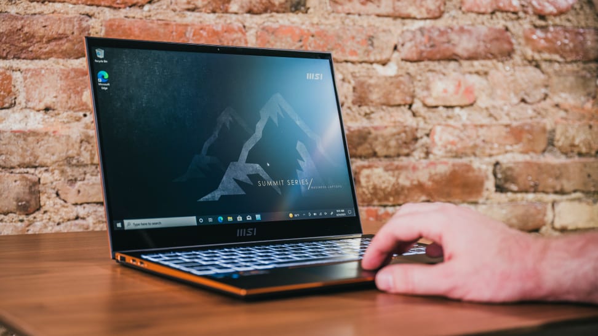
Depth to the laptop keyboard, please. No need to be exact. 855 millimetres.
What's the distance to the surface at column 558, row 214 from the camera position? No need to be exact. 1315 millimetres.
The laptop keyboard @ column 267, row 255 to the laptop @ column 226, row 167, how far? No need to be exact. 156 millimetres.
